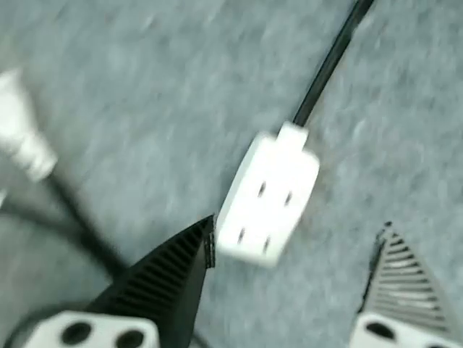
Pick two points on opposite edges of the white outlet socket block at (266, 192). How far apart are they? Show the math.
Physical span: about 3.5 cm
Endpoints: (234, 178), (304, 208)
Apparent span = sqrt((304 - 234)^2 + (208 - 178)^2) = 76 px
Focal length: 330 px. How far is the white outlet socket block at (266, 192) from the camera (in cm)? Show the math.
Depth = focal length * physical span / apparent span = 330 * 3.5 / 76 = 15.2 cm
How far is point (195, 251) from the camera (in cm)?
10.8
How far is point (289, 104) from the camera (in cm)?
14.0
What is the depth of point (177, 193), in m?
0.156
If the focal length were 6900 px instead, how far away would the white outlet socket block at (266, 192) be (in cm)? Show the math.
Depth = focal length * physical span / apparent span = 6900 * 3.5 / 76 = 317.8 cm
